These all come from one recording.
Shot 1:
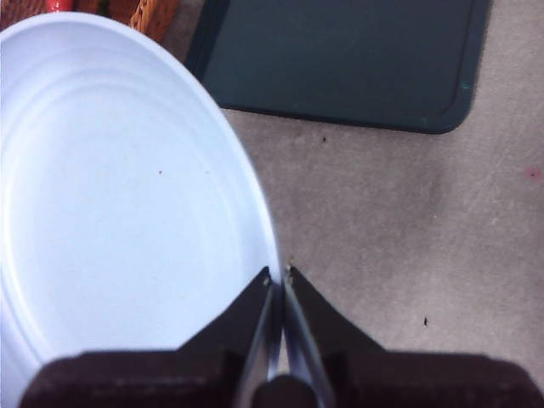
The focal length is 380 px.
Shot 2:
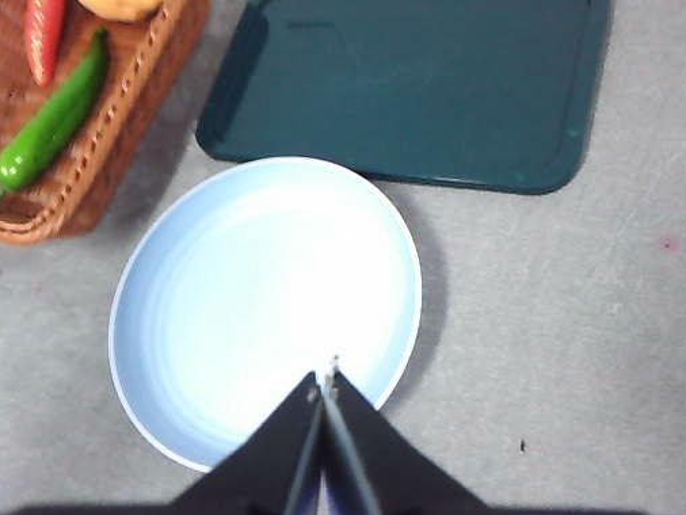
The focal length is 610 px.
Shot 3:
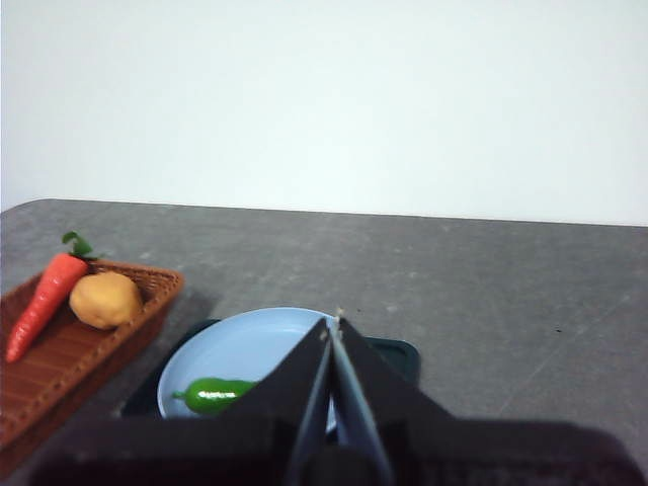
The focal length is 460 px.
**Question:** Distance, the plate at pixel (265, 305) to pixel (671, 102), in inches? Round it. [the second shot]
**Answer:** The vector from the plate at pixel (265, 305) to pixel (671, 102) has a length of 11 inches.

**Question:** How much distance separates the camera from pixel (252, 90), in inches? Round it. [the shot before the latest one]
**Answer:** The distance from the camera to pixel (252, 90) comes out to 18 inches.

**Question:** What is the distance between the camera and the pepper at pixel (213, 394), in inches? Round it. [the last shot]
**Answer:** The estimated depth of the pepper at pixel (213, 394) from the camera is 16 inches.

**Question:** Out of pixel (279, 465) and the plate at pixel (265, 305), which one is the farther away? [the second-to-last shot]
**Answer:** Checking pixel (279, 465) against the plate at pixel (265, 305), the farther from the camera turns out to be the plate at pixel (265, 305).

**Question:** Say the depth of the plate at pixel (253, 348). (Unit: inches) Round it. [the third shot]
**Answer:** The plate at pixel (253, 348) appears at a camera distance of 19 inches.

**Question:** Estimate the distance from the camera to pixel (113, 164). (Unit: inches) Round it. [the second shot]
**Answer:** The estimated depth of pixel (113, 164) from the camera is 17 inches.

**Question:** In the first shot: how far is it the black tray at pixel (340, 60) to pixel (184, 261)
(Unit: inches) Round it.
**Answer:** The distance of the black tray at pixel (340, 60) from pixel (184, 261) is about 10 inches.

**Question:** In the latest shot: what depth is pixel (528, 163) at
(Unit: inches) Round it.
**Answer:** Seen from the camera, pixel (528, 163) lies at a depth of 28 inches.

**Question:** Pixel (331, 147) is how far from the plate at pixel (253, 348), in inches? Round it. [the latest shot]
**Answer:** From the plate at pixel (253, 348) to pixel (331, 147) it is 16 inches.

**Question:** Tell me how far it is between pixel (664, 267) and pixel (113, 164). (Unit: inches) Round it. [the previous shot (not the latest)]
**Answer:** Pixel (113, 164) lies at a distance from pixel (664, 267) of about 14 inches.

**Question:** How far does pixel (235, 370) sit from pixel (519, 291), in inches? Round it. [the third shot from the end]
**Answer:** The distance separating pixel (519, 291) and pixel (235, 370) is roughly 11 inches.

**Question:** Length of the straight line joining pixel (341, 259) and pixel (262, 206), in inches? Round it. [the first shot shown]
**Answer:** The distance from pixel (341, 259) to pixel (262, 206) is 8 inches.

